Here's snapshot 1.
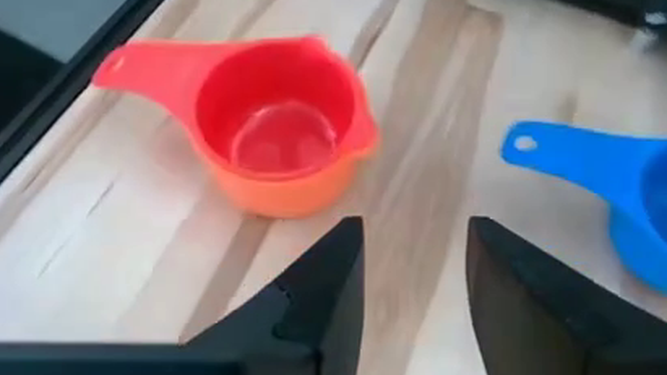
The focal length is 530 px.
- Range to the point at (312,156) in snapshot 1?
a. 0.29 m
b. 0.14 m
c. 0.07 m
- a.
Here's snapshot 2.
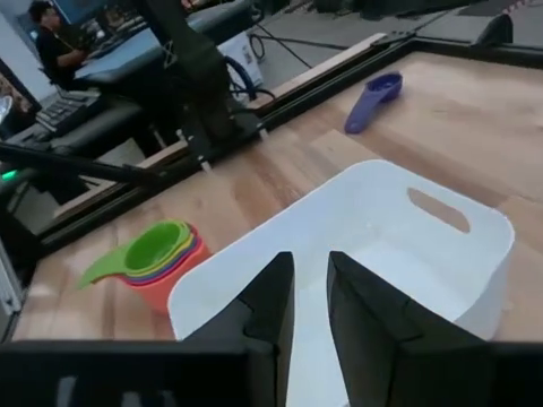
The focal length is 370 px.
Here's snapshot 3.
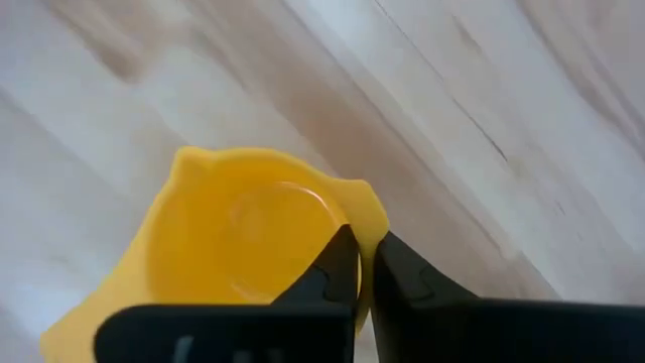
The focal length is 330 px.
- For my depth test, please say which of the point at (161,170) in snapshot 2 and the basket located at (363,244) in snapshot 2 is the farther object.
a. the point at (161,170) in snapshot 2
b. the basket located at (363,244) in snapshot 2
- a.
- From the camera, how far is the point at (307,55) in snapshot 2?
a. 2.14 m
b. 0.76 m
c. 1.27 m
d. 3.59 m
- d.
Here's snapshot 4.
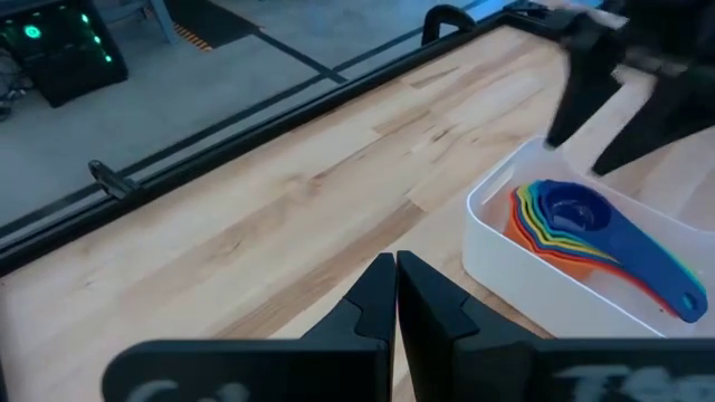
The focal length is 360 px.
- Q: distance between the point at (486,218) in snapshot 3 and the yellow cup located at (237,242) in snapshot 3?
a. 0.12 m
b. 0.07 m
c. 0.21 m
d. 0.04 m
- a.
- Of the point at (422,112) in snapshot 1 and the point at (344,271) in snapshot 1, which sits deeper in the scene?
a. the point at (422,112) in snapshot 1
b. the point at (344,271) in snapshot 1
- a.
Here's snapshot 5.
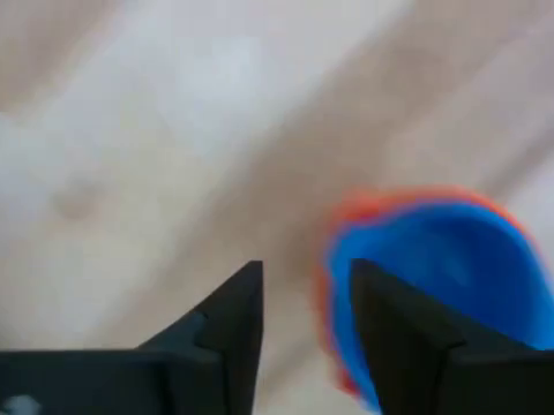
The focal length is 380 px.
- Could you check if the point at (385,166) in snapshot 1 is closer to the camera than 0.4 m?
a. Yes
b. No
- a.
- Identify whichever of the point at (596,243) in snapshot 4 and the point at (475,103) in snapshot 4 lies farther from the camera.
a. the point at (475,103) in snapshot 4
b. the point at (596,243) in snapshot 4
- a.
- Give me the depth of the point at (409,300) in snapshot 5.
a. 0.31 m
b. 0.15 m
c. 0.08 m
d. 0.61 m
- c.
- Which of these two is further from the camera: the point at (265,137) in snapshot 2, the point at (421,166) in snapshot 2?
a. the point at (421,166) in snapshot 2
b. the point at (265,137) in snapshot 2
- b.
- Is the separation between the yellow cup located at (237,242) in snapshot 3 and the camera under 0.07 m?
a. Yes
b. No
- b.
